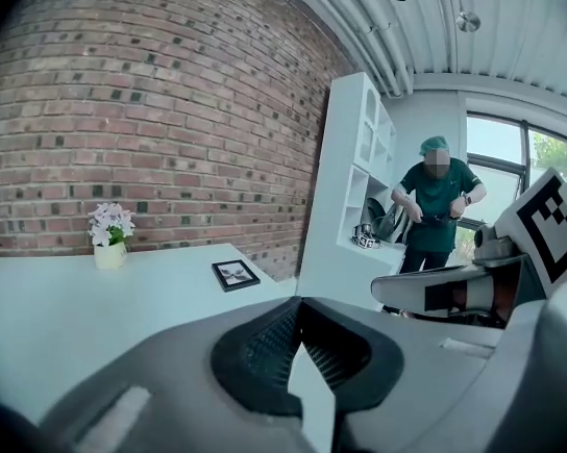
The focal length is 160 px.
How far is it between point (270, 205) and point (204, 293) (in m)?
0.609

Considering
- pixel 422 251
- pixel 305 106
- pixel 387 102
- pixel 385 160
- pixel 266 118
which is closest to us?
pixel 266 118

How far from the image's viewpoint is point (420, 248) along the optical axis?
37.96 inches

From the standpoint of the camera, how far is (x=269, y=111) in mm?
717

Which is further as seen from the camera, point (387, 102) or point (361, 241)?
point (387, 102)

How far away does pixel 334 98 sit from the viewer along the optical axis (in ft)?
2.802

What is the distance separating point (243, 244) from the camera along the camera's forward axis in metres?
0.852

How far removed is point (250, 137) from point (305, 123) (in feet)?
1.396

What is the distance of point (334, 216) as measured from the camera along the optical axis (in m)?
0.927

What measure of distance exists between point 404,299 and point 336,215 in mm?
849

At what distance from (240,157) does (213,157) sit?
5.15 inches

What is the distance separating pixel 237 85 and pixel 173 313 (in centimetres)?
88.5

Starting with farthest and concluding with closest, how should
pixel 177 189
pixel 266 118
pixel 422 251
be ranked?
pixel 422 251, pixel 266 118, pixel 177 189

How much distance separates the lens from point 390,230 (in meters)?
1.116

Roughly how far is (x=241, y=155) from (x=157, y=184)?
1.257 feet

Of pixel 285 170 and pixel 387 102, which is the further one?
pixel 387 102

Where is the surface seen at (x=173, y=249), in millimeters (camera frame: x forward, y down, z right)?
(586, 96, -455)

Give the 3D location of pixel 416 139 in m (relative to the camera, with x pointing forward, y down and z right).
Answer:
(1.319, -1.032, 1.537)

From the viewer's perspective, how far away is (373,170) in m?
1.072

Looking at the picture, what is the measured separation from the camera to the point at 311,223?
1063 mm

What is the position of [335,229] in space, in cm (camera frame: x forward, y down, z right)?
(92.9, 2.0, 31.5)

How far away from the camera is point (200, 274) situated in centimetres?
46.9
